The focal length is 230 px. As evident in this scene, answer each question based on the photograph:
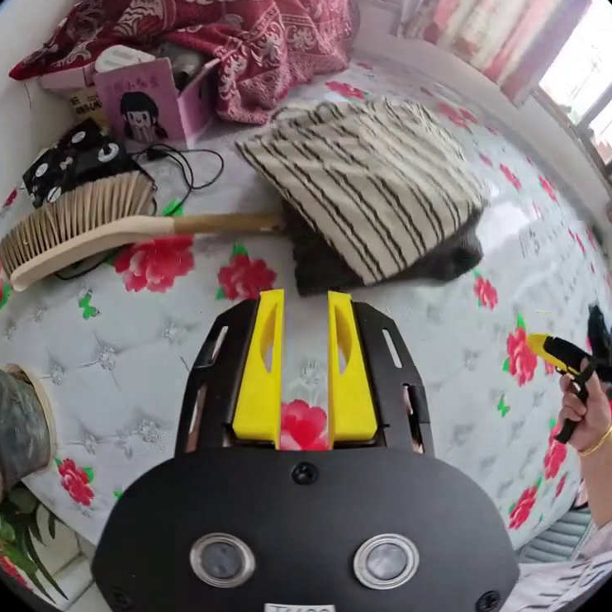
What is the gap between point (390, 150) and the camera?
0.206 metres

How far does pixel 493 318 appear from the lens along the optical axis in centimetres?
34.7

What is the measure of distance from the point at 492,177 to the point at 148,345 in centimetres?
93.6

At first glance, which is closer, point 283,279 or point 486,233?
point 283,279

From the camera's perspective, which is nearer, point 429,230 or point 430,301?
point 429,230

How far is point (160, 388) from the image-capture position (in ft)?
0.776

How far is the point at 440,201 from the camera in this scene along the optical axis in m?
0.197

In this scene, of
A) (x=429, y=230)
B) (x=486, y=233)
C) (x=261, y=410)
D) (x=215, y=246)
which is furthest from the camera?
(x=486, y=233)

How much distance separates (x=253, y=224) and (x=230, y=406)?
0.261 meters

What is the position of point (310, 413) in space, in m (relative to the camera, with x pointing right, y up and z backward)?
(0.006, -0.125, -0.256)

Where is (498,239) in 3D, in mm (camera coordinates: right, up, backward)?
(456, 151, -424)

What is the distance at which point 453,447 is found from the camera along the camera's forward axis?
271 millimetres

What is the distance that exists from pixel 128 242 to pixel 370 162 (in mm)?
306

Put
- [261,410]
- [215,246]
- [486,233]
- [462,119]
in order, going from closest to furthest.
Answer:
[261,410], [215,246], [486,233], [462,119]

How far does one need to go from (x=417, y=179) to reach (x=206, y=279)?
0.271 meters

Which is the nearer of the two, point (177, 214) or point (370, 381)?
point (370, 381)

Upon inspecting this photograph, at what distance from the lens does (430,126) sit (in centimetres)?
23.6

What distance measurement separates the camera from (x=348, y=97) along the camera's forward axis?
49.7 centimetres

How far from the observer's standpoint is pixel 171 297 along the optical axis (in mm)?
268

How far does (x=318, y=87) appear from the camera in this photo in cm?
49.4

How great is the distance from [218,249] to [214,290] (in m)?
0.058

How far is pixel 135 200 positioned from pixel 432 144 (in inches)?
15.40

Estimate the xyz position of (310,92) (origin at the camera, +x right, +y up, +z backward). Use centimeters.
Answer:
(1.2, 58.3, -47.6)
